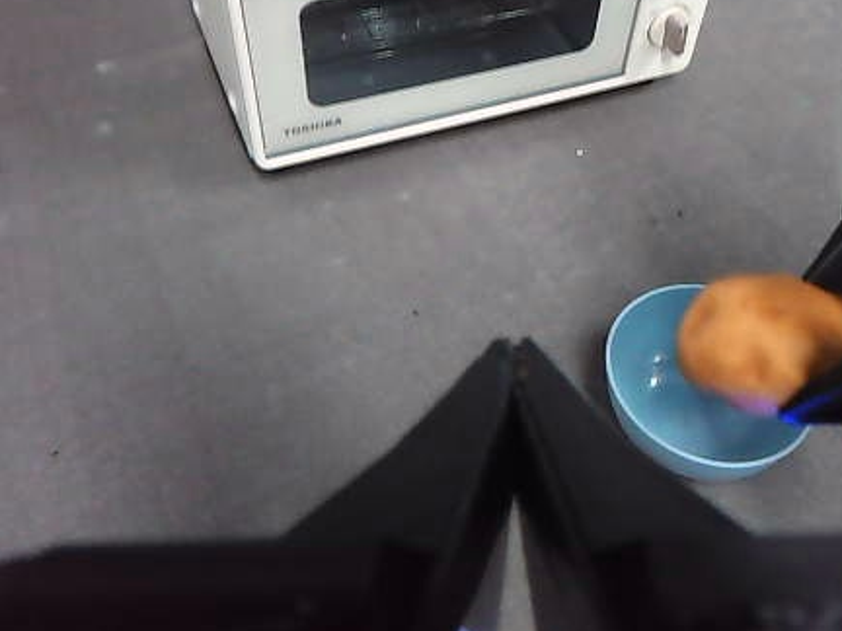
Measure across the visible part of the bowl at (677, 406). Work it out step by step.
Physical size ≈ 11.7 cm
Opposite edges: (626, 308), (748, 476)
Apparent size = √((748 − 626)² + (476 − 308)²) = 208 px
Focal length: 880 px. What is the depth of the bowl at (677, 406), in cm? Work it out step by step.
Distance from the camera = focal length × physical size / apparent size = 880 × 11.7 / 208 = 49.5 cm
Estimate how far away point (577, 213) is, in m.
0.650
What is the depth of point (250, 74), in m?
0.561
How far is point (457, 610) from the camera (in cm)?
8.4
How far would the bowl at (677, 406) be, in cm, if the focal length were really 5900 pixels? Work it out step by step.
Distance from the camera = focal length × physical size / apparent size = 5900 × 11.7 / 208 = 331.9 cm
